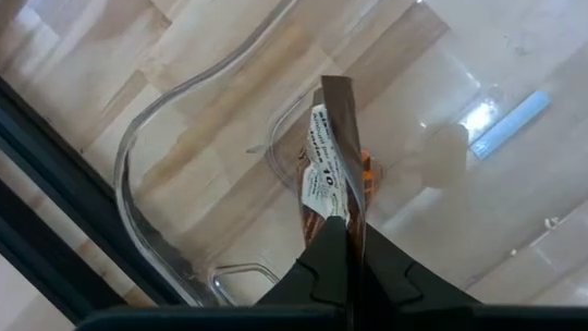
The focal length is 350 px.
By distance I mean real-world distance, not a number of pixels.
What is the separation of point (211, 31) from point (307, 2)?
55mm

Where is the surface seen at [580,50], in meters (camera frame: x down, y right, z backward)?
(-0.056, 0.140, -0.164)

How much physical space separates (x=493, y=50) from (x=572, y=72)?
0.129 ft

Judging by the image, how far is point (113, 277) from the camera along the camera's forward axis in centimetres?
23.9

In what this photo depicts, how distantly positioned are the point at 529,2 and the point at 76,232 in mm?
294

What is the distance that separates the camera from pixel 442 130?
0.599 ft

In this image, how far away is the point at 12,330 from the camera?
26.4 centimetres

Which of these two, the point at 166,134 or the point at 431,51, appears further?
the point at 166,134

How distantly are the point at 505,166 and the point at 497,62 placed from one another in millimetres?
54

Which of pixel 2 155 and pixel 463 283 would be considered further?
pixel 2 155

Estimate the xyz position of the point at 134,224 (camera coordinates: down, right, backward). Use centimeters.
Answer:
(3.7, -9.8, -22.1)

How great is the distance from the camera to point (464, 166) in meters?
0.184

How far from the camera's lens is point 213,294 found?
226 mm

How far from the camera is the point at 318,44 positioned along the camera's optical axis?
18.8 centimetres

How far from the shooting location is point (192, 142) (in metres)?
0.211

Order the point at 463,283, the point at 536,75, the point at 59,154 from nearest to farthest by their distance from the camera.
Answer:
the point at 536,75 < the point at 463,283 < the point at 59,154

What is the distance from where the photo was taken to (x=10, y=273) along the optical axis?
254 millimetres
